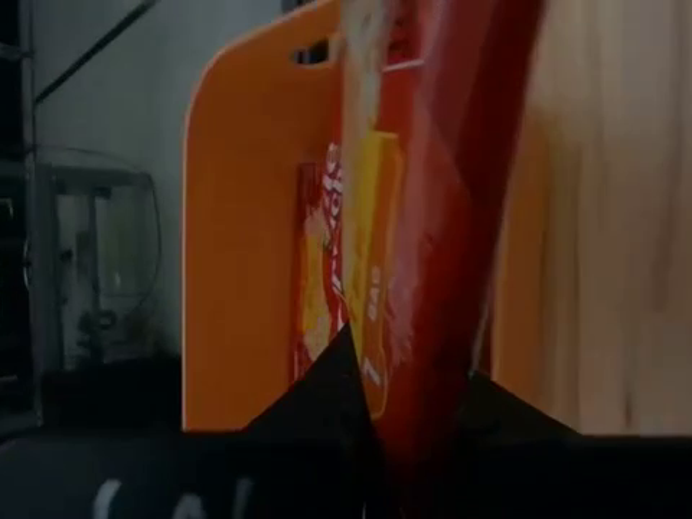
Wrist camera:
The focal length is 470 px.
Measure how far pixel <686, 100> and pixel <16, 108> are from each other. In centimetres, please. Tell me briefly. Estimated: 433 cm.
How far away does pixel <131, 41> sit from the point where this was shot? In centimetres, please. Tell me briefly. I'd say 258 cm.
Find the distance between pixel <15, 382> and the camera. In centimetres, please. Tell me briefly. It's 219 cm away.
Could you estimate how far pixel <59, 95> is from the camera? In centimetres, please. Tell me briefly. Approximately 347 cm.
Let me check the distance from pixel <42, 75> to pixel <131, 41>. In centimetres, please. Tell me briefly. 169 cm
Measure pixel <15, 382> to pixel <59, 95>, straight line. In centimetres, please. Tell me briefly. About 229 cm, straight-line.
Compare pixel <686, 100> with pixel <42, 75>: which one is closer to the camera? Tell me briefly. Pixel <686, 100>, by the look of it.
